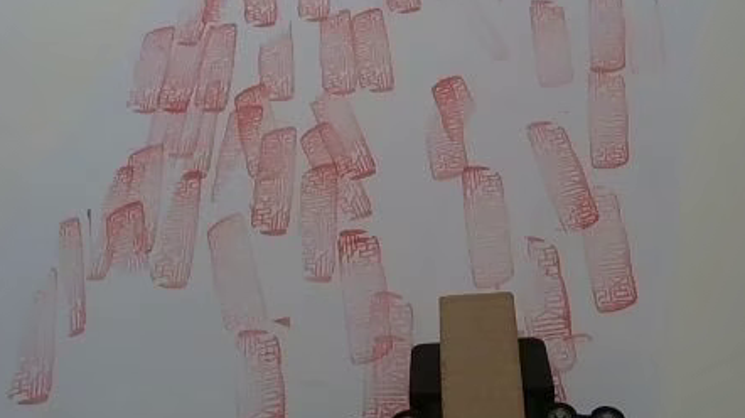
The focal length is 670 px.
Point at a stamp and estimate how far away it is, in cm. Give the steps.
Location: (481, 349)
Edge pixels: (442, 399), (523, 393)
Size in pixels = √((523 - 442)² + (399 - 393)²) = 81 px
Actual size ≈ 1.8 cm
Depth = focal length × actual size / size in pixels = 670 × 1.8 / 81 = 14.9 cm
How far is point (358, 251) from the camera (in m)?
0.186
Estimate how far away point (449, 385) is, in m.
0.148
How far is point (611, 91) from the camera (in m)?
0.197
